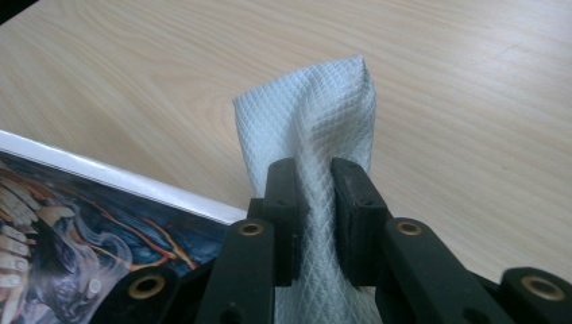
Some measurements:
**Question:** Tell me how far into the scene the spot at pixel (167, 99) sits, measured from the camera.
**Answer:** The depth is 25.1 centimetres.

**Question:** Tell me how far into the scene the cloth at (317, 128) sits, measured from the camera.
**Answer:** The depth is 9.2 centimetres.

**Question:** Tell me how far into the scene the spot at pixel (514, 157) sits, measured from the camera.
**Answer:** The depth is 17.2 centimetres.

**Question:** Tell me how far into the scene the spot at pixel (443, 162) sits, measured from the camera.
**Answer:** The depth is 17.9 centimetres.

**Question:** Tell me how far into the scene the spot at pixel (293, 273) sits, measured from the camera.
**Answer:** The depth is 7.9 centimetres.

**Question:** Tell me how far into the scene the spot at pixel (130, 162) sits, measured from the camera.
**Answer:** The depth is 22.5 centimetres.

